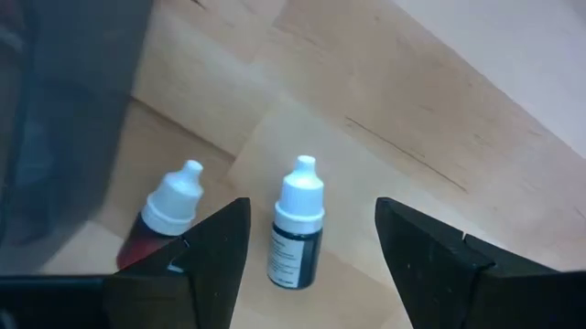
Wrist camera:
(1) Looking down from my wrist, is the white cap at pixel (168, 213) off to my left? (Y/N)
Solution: Y
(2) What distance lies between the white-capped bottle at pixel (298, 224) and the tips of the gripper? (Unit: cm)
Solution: 0.9 cm.
